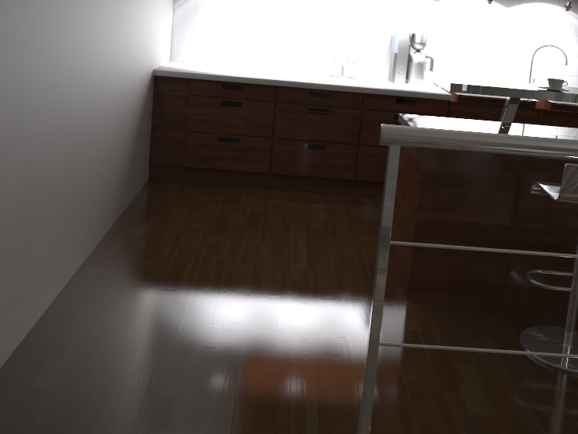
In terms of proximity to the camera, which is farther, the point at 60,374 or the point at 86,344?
the point at 86,344

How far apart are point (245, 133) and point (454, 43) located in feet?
6.07

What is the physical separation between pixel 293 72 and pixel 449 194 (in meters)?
2.38

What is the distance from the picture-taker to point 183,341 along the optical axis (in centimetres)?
283

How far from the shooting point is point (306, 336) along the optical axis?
2942 mm

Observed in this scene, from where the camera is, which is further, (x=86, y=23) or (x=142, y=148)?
(x=142, y=148)

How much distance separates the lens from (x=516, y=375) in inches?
109

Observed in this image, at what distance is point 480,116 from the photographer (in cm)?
479

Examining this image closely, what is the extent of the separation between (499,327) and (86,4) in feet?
7.68

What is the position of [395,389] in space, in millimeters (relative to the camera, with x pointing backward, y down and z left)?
(-2618, 613, -388)

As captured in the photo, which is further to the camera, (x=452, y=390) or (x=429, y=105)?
(x=429, y=105)

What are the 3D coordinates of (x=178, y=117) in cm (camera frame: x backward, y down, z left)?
(-480, -70, 78)

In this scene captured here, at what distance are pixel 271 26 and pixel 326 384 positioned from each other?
131 inches

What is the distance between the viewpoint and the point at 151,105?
4.75 m

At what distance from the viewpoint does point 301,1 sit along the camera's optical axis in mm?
5125

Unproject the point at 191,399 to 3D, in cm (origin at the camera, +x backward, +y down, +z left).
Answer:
(-247, 60, 33)

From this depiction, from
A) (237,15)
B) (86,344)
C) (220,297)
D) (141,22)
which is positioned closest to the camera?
(86,344)

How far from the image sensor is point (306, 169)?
4.90m

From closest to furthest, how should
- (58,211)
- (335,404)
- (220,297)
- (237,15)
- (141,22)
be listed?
(335,404) → (58,211) → (220,297) → (141,22) → (237,15)

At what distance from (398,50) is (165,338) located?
10.1ft

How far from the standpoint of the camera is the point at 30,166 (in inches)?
101

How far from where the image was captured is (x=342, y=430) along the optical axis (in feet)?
7.77

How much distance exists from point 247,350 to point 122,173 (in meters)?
1.72
